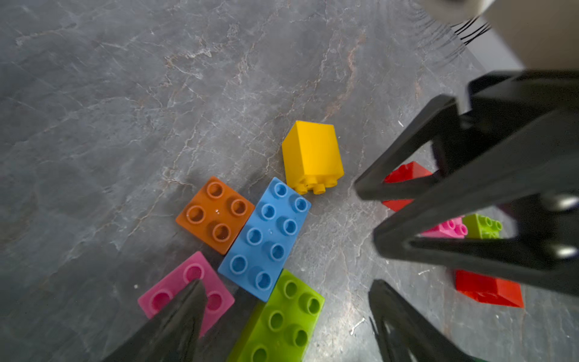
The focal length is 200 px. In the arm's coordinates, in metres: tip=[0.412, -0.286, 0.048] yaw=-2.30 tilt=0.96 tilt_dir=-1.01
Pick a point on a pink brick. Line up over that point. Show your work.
Pink brick: at (191, 271)
Where the gripper would land: (274, 295)
Error right in the picture ~ -0.044 m
Error up in the picture ~ 0.010 m
Picture right, in the arm's axes = (cos(yaw), sin(yaw)) = (cos(-2.30), sin(-2.30)) = (-0.666, -0.746)
Picture up, in the arm's axes = (-sin(yaw), cos(yaw)) = (0.746, -0.666)
Move = error right * picture right + error up * picture up = -0.044 * (-0.666, -0.746) + 0.010 * (0.746, -0.666) = (0.037, 0.026) m
Target = tip + move = (0.412, -0.286) + (0.037, 0.026) = (0.449, -0.260) m
Distance to move = sqrt(0.037**2 + 0.026**2) = 0.045 m
Lined up already (within 0.02 m)? 0.045 >= 0.02, so no
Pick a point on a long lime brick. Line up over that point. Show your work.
Long lime brick: at (281, 319)
Where the gripper would land: (274, 295)
Error right in the picture ~ 0.005 m
Error up in the picture ~ -0.012 m
Picture right, in the arm's axes = (cos(yaw), sin(yaw)) = (cos(-2.30), sin(-2.30)) = (-0.666, -0.746)
Picture up, in the arm's axes = (-sin(yaw), cos(yaw)) = (0.746, -0.666)
Move = error right * picture right + error up * picture up = 0.005 * (-0.666, -0.746) + (-0.012) * (0.746, -0.666) = (-0.012, 0.004) m
Target = tip + move = (0.412, -0.286) + (-0.012, 0.004) = (0.400, -0.282) m
Distance to move = sqrt((-0.012)**2 + 0.004**2) = 0.013 m
Lined up already (within 0.02 m)? 0.013 < 0.02, so yes
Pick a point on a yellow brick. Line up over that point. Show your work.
Yellow brick: at (312, 153)
Where the gripper would land: (274, 295)
Error right in the picture ~ 0.020 m
Error up in the picture ~ 0.081 m
Picture right, in the arm's axes = (cos(yaw), sin(yaw)) = (cos(-2.30), sin(-2.30)) = (-0.666, -0.746)
Picture up, in the arm's axes = (-sin(yaw), cos(yaw)) = (0.746, -0.666)
Move = error right * picture right + error up * picture up = 0.020 * (-0.666, -0.746) + 0.081 * (0.746, -0.666) = (0.047, -0.069) m
Target = tip + move = (0.412, -0.286) + (0.047, -0.069) = (0.459, -0.355) m
Distance to move = sqrt(0.047**2 + (-0.069)**2) = 0.083 m
Lined up already (within 0.02 m)? 0.083 >= 0.02, so no
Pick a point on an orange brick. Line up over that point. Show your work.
Orange brick: at (216, 214)
Where the gripper would land: (274, 295)
Error right in the picture ~ -0.036 m
Error up in the picture ~ 0.039 m
Picture right, in the arm's axes = (cos(yaw), sin(yaw)) = (cos(-2.30), sin(-2.30)) = (-0.666, -0.746)
Picture up, in the arm's axes = (-sin(yaw), cos(yaw)) = (0.746, -0.666)
Move = error right * picture right + error up * picture up = -0.036 * (-0.666, -0.746) + 0.039 * (0.746, -0.666) = (0.053, 0.001) m
Target = tip + move = (0.412, -0.286) + (0.053, 0.001) = (0.465, -0.285) m
Distance to move = sqrt(0.053**2 + 0.001**2) = 0.053 m
Lined up already (within 0.02 m)? 0.053 >= 0.02, so no
